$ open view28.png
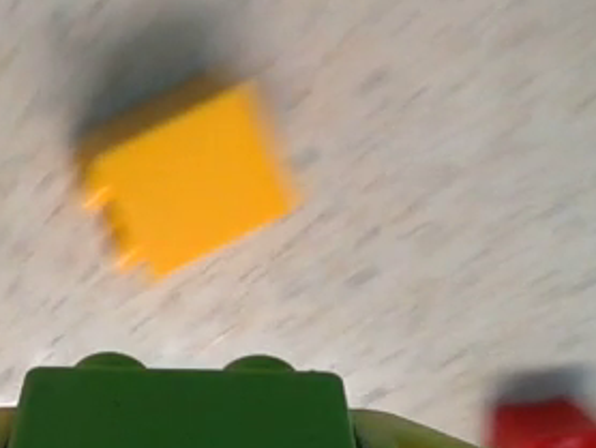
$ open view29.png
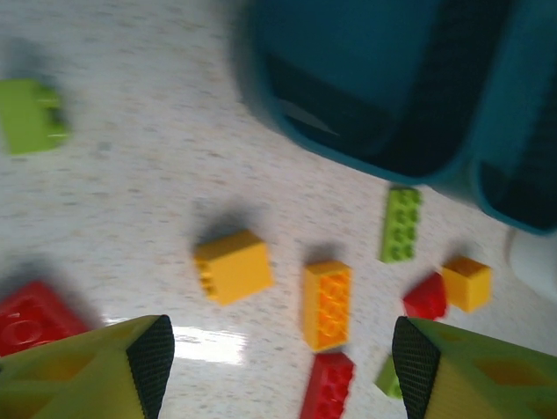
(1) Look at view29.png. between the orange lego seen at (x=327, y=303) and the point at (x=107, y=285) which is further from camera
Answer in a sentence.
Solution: Comparing the point at (x=107, y=285) and the orange lego seen at (x=327, y=303), the more distant object is the orange lego seen at (x=327, y=303).
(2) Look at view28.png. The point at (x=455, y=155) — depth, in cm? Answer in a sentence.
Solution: The depth of the point at (x=455, y=155) is 23.4 cm.
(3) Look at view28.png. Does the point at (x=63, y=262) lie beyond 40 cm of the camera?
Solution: nope
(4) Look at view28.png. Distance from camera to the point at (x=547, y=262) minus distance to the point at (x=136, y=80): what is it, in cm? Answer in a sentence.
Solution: The distance from the camera to the point at (x=547, y=262) exceeds that to the point at (x=136, y=80) by 5.3 cm.
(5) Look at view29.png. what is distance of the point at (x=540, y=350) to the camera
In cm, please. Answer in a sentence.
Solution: The point at (x=540, y=350) lies at roughly 46.9 cm from the camera.
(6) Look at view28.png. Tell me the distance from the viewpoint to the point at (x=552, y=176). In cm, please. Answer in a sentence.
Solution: The depth of the point at (x=552, y=176) is 24.6 cm.
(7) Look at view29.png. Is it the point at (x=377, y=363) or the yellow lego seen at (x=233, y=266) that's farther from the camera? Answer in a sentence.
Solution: Checking the point at (x=377, y=363) against the yellow lego seen at (x=233, y=266), the farther from the camera turns out to be the point at (x=377, y=363).
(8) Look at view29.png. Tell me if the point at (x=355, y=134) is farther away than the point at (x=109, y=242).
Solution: yep
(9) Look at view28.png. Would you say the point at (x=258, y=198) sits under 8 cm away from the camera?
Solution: nope
